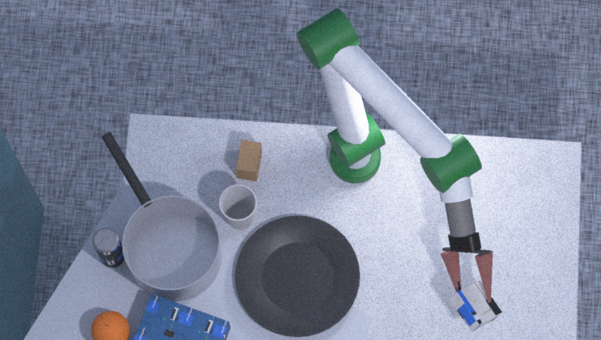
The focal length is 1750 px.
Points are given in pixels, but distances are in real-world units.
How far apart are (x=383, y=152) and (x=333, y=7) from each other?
109.8 cm

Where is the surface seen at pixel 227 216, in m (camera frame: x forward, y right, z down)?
(3.593, -0.149, 0.095)

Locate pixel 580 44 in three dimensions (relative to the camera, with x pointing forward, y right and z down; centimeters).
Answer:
(472.4, 75.6, -33.9)

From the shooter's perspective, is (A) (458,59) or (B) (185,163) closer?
(B) (185,163)

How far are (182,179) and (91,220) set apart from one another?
0.92 m

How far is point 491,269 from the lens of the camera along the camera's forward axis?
3413 mm

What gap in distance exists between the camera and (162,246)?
12.095 feet

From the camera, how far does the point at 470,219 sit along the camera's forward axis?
340.1cm

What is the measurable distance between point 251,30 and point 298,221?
1.17 m

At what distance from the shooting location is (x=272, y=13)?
4.76 meters

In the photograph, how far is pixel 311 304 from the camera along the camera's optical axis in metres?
3.65

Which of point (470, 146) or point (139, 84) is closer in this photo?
point (470, 146)

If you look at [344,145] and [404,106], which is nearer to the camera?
[404,106]

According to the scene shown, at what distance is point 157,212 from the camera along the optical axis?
144.91 inches

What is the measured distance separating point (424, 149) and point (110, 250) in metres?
0.68

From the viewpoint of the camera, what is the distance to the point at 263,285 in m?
3.66

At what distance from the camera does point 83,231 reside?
4.58m
